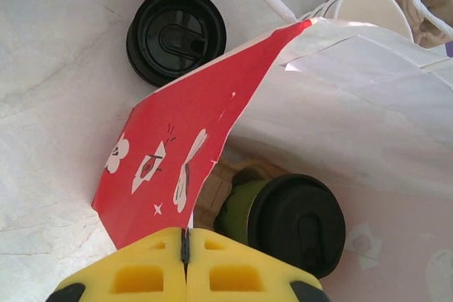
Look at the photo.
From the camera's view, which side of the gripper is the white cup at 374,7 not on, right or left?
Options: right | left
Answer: left
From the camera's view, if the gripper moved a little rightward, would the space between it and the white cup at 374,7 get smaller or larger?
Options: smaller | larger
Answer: smaller
